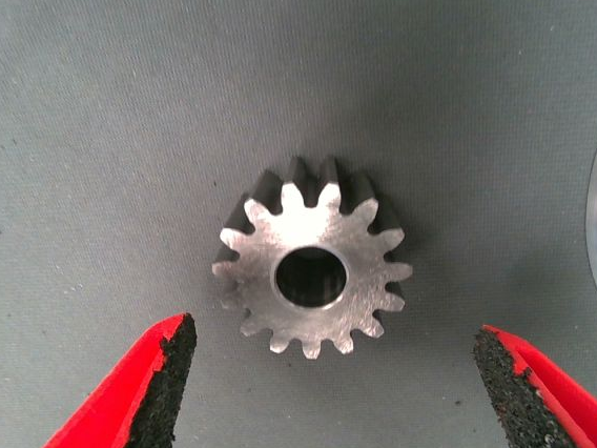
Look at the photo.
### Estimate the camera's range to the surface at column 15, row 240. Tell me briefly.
Measured from the camera, the surface at column 15, row 240 is 113 mm away.

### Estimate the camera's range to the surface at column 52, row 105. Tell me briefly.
Measured from the camera, the surface at column 52, row 105 is 99 mm away.

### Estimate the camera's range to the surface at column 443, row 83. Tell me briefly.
Measured from the camera, the surface at column 443, row 83 is 93 mm away.

